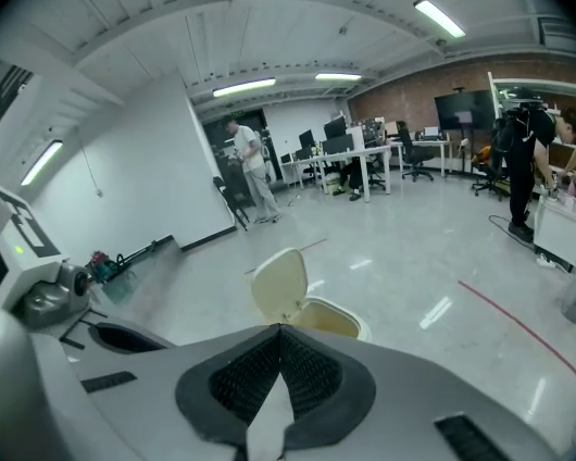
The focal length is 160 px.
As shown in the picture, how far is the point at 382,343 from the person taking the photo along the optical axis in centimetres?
61.3

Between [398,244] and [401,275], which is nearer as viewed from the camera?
[401,275]

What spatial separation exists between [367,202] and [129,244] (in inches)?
151.59

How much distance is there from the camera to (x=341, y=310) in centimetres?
45.7

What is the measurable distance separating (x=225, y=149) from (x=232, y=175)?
0.619 metres

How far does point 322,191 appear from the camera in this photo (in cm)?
328.3

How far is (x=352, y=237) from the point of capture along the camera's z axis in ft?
4.979

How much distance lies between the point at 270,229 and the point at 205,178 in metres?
1.275

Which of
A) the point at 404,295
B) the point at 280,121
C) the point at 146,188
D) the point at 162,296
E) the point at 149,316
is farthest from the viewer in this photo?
the point at 280,121

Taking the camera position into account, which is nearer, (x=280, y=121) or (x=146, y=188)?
(x=146, y=188)

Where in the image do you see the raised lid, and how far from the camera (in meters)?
(279,282), 0.446 meters

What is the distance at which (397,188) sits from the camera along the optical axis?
2412mm

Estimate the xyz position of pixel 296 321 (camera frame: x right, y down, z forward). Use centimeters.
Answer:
(3.0, 31.2, 51.5)

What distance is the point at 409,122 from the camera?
296.1 centimetres

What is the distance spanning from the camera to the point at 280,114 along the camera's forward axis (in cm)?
396.9

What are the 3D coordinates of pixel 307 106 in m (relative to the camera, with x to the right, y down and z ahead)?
(0.541, -3.481, 4.068)

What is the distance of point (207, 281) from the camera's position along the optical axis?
1501mm

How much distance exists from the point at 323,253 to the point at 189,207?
7.038 feet
